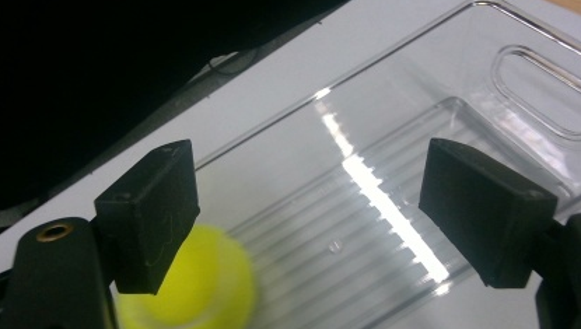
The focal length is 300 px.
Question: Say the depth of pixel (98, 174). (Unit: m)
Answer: roughly 0.273 metres

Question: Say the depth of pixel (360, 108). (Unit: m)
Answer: roughly 0.231 metres

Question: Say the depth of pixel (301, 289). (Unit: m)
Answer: roughly 0.182 metres

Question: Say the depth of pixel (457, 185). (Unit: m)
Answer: roughly 0.086 metres

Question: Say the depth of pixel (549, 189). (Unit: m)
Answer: roughly 0.170 metres

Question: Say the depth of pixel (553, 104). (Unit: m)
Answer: roughly 0.189 metres

